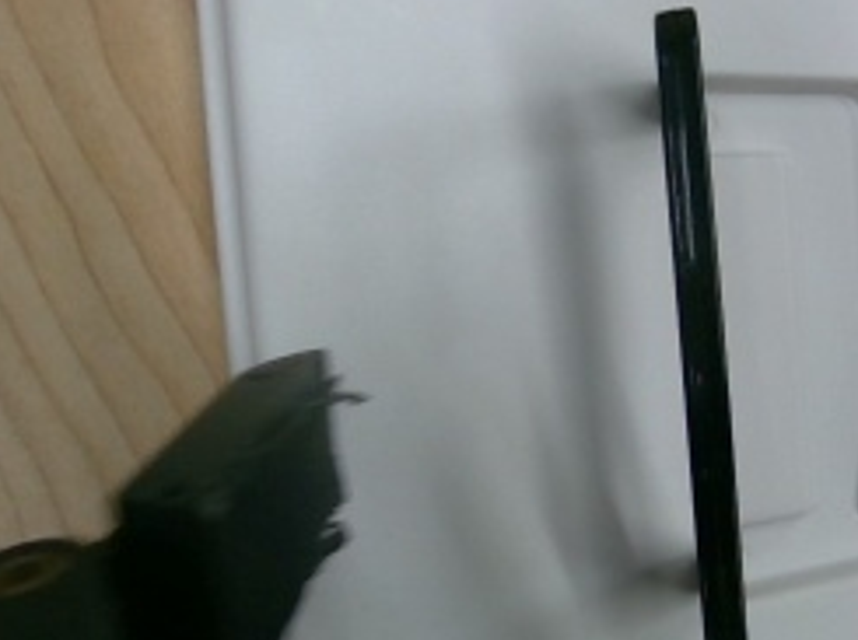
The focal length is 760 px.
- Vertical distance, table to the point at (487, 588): 0.0 centimetres
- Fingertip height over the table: 6.3 centimetres
